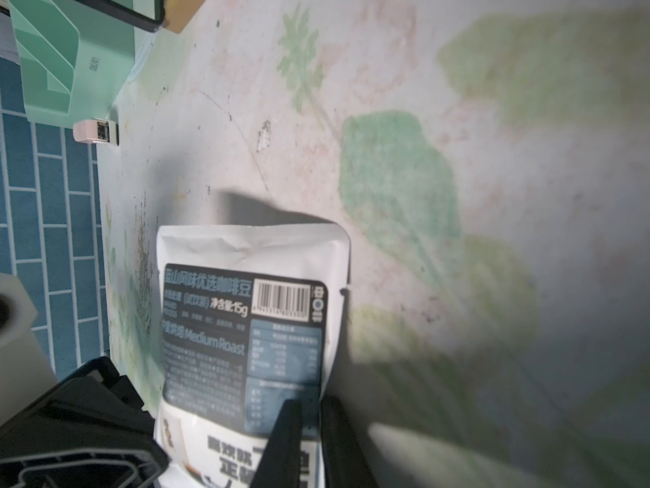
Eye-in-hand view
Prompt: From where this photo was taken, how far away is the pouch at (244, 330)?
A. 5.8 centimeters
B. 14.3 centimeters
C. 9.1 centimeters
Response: C

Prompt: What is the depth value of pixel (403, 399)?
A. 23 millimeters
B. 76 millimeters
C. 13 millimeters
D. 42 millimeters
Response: B

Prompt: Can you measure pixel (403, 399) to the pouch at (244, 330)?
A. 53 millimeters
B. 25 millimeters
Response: A

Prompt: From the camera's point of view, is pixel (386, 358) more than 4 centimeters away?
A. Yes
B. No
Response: A

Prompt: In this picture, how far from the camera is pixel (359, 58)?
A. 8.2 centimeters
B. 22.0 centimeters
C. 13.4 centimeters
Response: A

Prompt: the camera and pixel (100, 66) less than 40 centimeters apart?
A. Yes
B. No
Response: A

